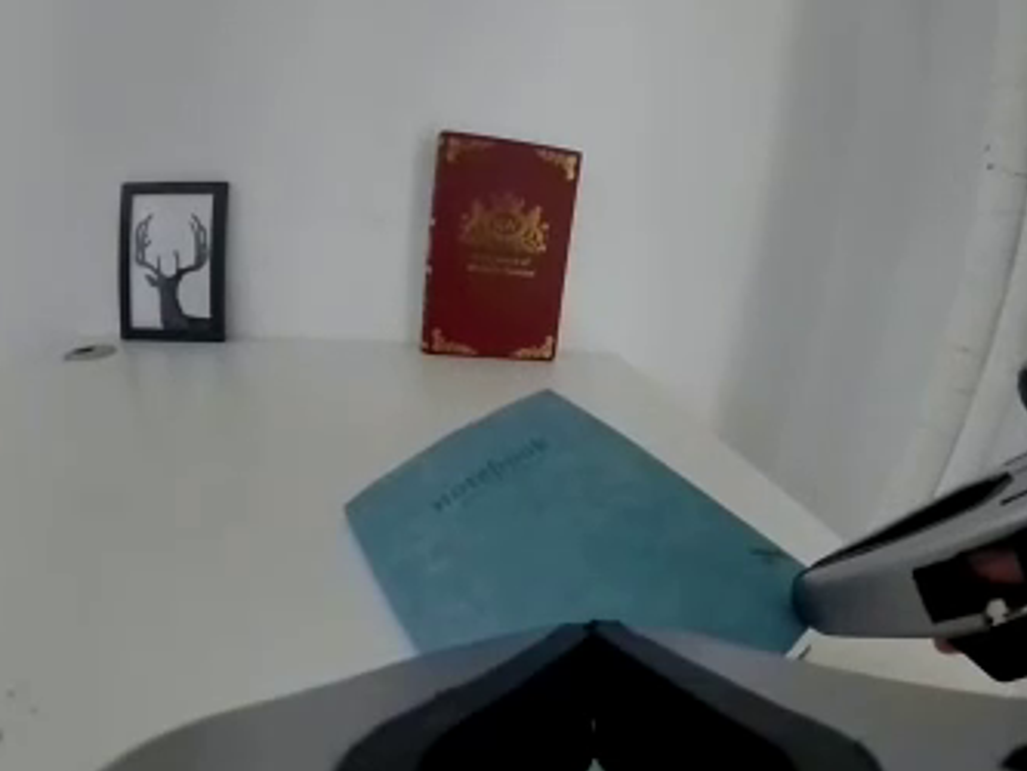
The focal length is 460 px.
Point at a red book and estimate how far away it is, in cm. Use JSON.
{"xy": [498, 239], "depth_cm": 55.0}
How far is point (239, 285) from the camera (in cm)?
51.5
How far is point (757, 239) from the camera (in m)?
0.691
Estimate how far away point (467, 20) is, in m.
0.486
